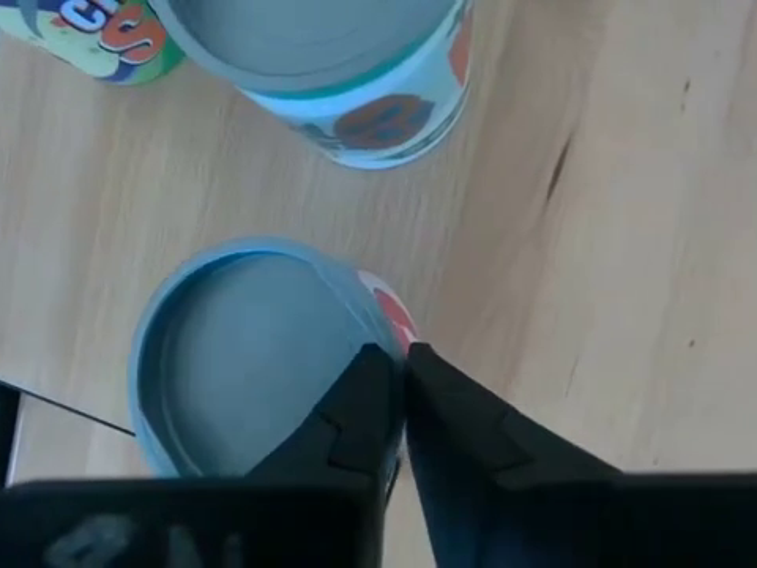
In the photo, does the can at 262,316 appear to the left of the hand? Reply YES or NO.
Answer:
YES
